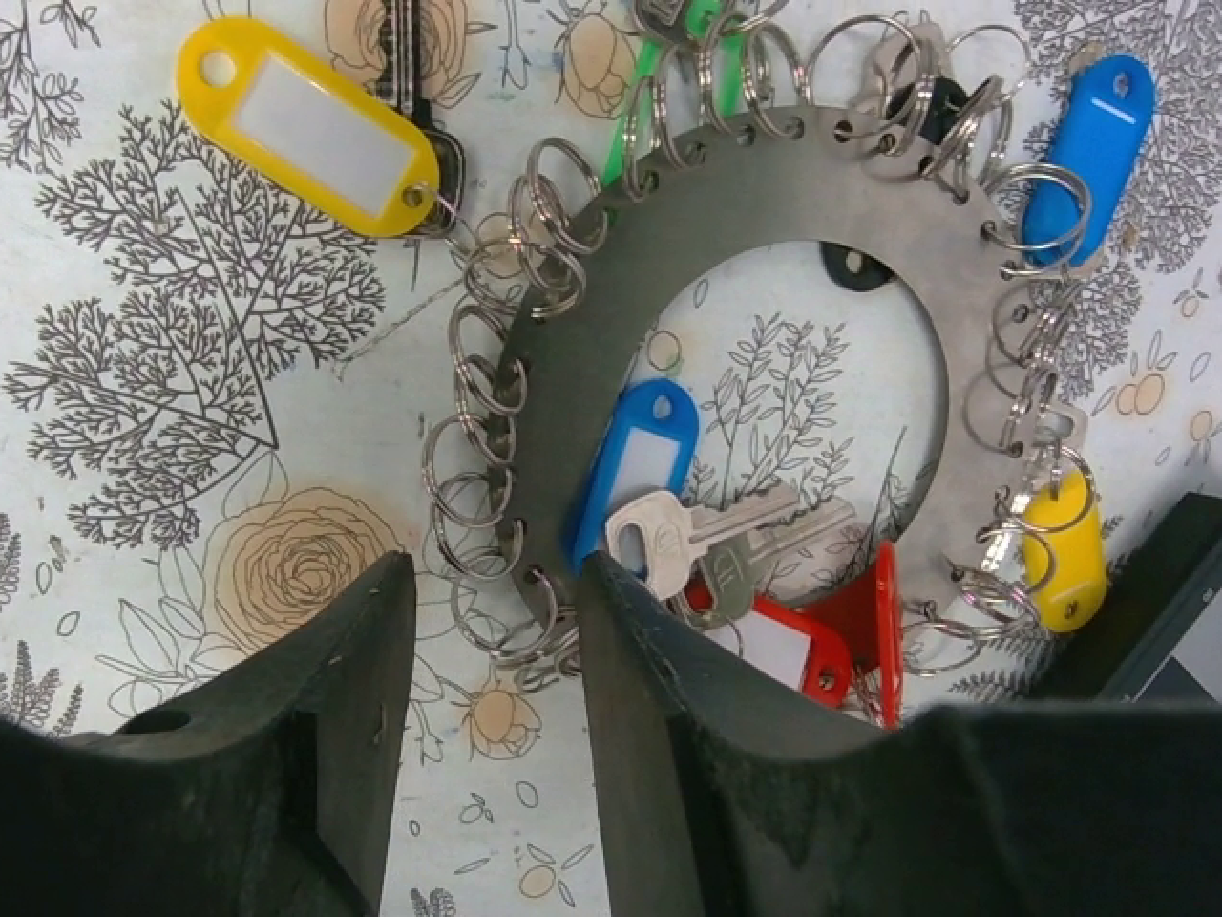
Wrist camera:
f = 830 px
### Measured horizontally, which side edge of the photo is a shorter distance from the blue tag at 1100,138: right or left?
Right

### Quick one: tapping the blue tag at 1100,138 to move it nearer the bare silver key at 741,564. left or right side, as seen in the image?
Right

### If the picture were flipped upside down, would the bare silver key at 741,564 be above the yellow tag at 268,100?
Yes

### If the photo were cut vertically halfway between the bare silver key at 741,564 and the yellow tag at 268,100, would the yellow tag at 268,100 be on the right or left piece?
Left

